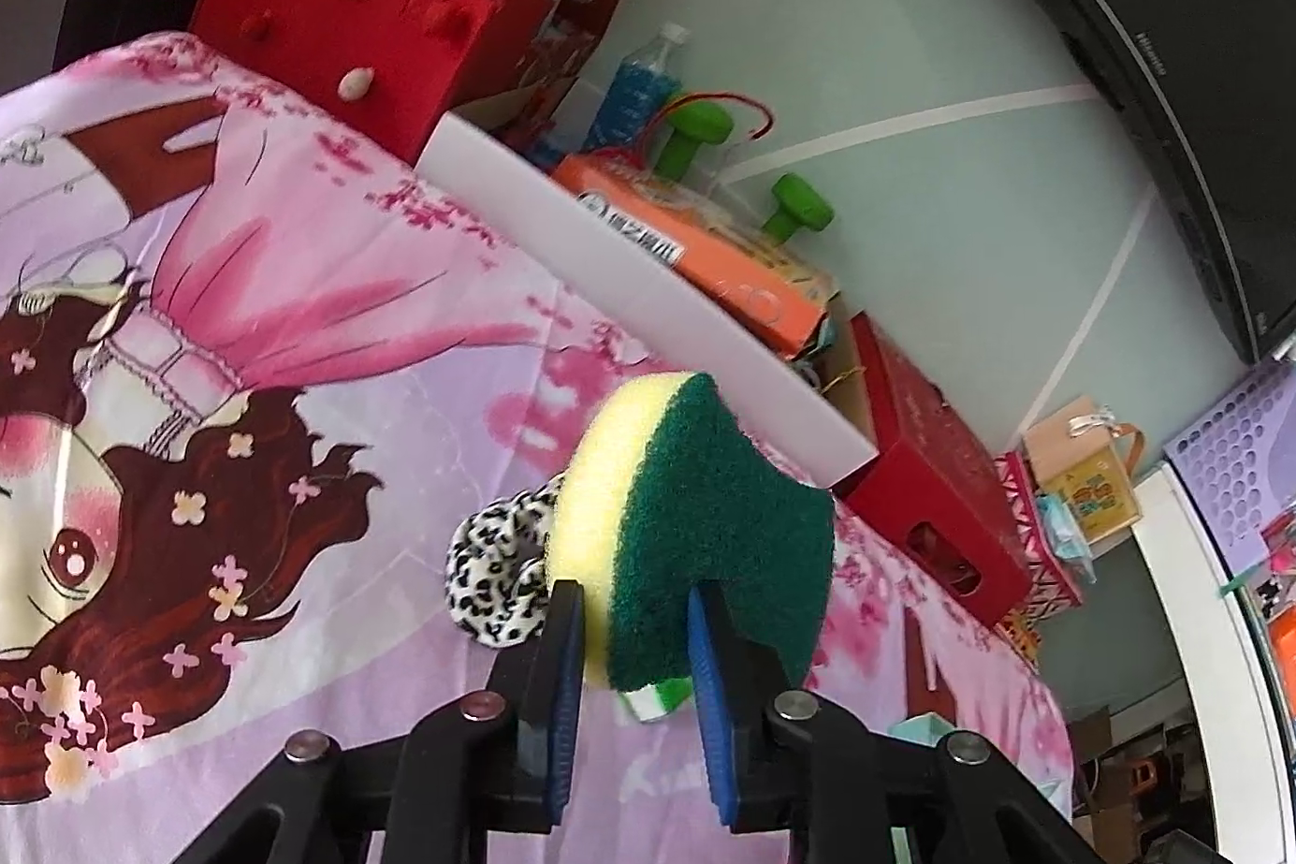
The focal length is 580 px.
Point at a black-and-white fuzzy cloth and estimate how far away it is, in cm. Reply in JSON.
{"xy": [494, 569], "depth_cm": 19.2}
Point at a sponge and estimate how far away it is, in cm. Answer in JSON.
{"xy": [671, 502], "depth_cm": 12.1}
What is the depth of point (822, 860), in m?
0.05
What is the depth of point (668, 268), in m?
0.38
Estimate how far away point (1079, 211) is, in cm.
51.2
